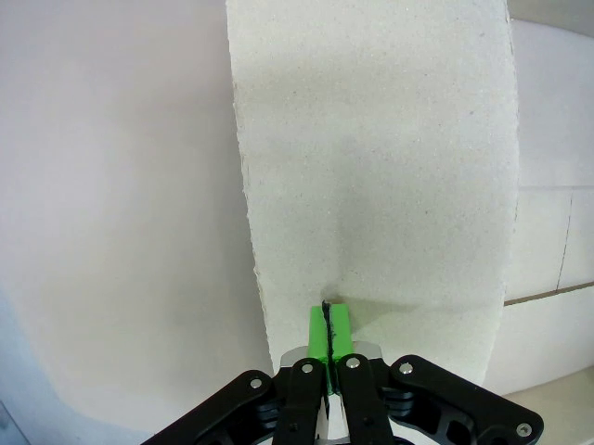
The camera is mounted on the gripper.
Based on this photo, what's the distance between the surface at (123, 394) and the surface at (87, 195)? -> 23.9 centimetres
Based on this photo, what's the distance between the surface at (79, 294) and the surface at (461, 211)? -> 33.0 centimetres
Based on this photo, what's the distance between the surface at (531, 144) and the surface at (179, 268)? -> 28.5 centimetres
Give the range difference of the surface at (123, 394) relative to the surface at (79, 294). -> 4.4 centimetres
Verify: the surface at (87, 195) has smaller depth from the camera than the surface at (487, 260). Yes or no? -> No
I need to know if the surface at (461, 211) is closer than 5.2 centimetres to the camera. Yes or no? -> No
